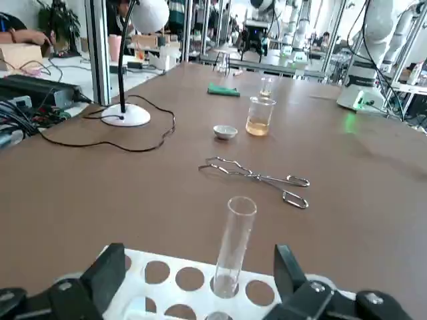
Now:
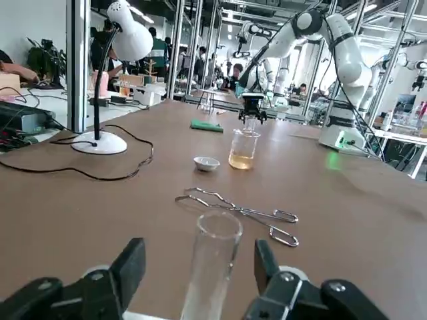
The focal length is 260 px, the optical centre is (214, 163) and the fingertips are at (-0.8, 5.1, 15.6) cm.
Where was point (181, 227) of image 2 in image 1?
[205, 193]
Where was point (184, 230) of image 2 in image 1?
[207, 196]
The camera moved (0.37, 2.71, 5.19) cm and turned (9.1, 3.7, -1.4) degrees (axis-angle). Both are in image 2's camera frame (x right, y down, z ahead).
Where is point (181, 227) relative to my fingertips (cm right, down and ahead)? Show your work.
In image 1: (205, 193)
Lens distortion: small
Without the rotation = (205, 193) rotated by (-9.1, -3.7, 1.4) degrees = (186, 236)
Shift in y = 236 - 227 = 9 px, too small to triangulate
Depth by eye: about 40.9 cm
Right of the camera = (x - centre x) * depth / focal length = (181 - 214) * 40.9 / 260 = -5.2 cm
Down from the camera = (y - centre y) * depth / focal length = (227 - 163) * 40.9 / 260 = 10.1 cm
Offset = (right, down, depth) - fingertips = (-5.2, 10.1, 40.9) - (-0.8, 5.1, 15.6) = (-4.4, 5.0, 25.3) cm
If I closed now, would that point be between the fingertips? no
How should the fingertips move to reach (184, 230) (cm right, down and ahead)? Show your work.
In image 1: (207, 196)
Lens distortion: small
Without the rotation = (207, 196) rotated by (-9.1, -3.7, 1.4) degrees = (188, 239)
Shift in y = 239 - 230 = 9 px, too small to triangulate
Depth by eye: about 40.2 cm
Right of the camera = (x - centre x) * depth / focal length = (184 - 214) * 40.2 / 260 = -4.6 cm
Down from the camera = (y - centre y) * depth / focal length = (230 - 163) * 40.2 / 260 = 10.4 cm
Offset = (right, down, depth) - fingertips = (-4.6, 10.4, 40.2) - (-0.8, 5.1, 15.6) = (-3.8, 5.3, 24.6) cm
If I closed now, would that point be between the fingertips? no
